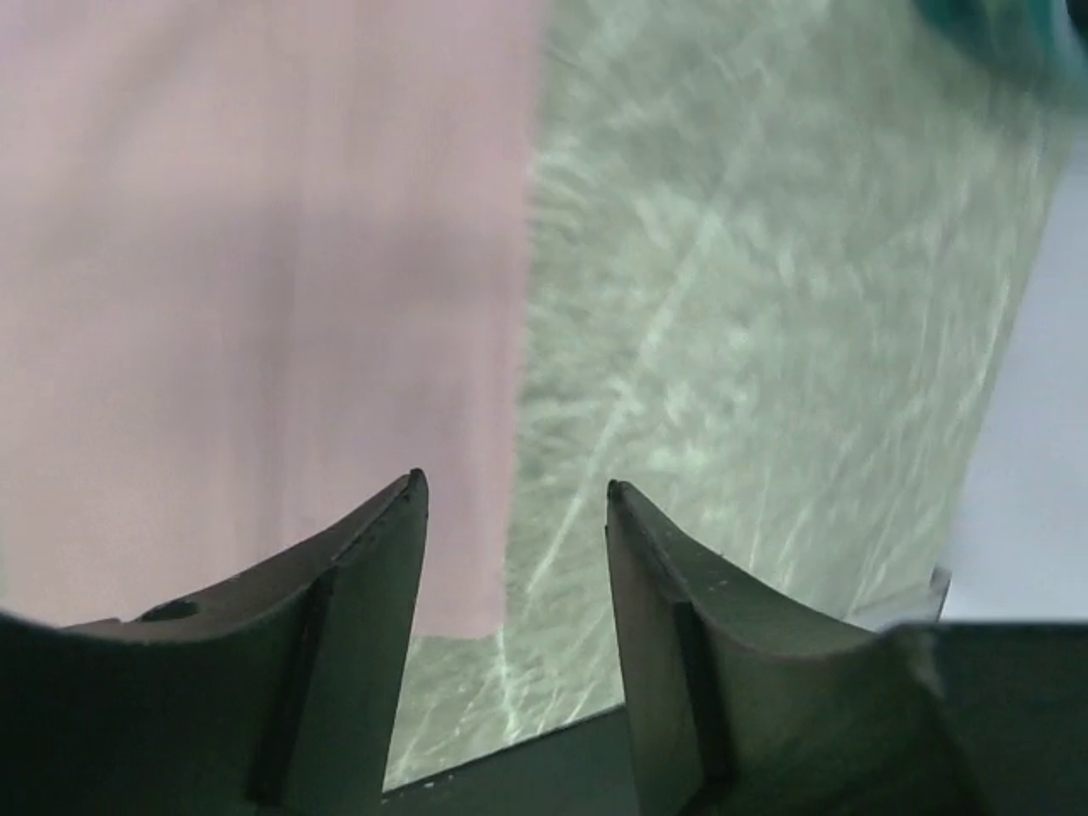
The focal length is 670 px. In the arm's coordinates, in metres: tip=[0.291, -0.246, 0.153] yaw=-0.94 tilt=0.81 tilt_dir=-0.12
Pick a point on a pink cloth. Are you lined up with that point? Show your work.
Pink cloth: pixel (262, 199)
Where the gripper would land, going straight down: (318, 361)
Gap right in the picture ≈ -0.014 m
Gap up in the picture ≈ 0.061 m
Picture right, in the arm's axes = (cos(yaw), sin(yaw)) = (cos(-0.94), sin(-0.94)) = (0.590, -0.808)
Picture up, in the arm's axes = (-sin(yaw), cos(yaw)) = (0.808, 0.590)
Move = gap right · picture right + gap up · picture up = -0.014 · (0.590, -0.808) + 0.061 · (0.808, 0.590) = (0.041, 0.047) m
New position = tip + move = (0.291, -0.246) + (0.041, 0.047) = (0.332, -0.199) m
Distance to move = √(0.041² + 0.047²) = 0.062 m
Lined up (within 0.02 m)? 0.062 ≥ 0.02, so no
